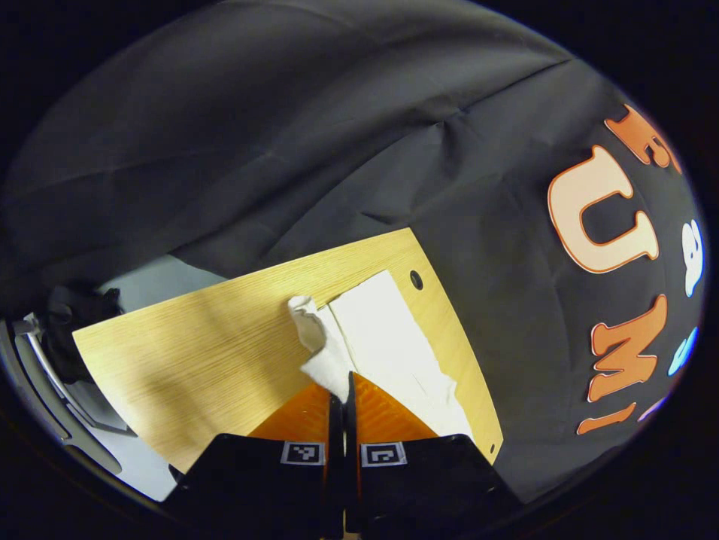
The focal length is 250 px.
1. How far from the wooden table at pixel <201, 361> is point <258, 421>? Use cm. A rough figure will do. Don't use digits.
Nine centimetres.
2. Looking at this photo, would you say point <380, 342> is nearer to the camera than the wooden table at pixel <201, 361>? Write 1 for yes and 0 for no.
0
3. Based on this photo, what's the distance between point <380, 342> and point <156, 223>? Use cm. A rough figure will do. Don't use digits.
Sixty-six centimetres.
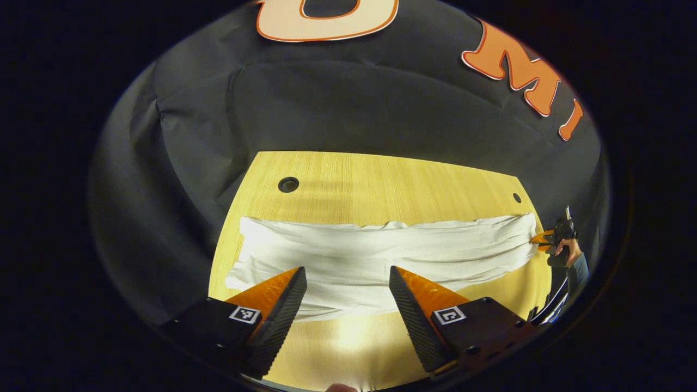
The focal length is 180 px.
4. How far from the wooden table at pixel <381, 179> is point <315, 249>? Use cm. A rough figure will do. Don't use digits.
Twenty-nine centimetres.
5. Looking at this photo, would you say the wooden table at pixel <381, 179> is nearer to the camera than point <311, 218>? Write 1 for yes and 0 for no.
0
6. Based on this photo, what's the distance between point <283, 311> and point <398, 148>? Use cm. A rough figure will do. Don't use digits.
Fifty-two centimetres.
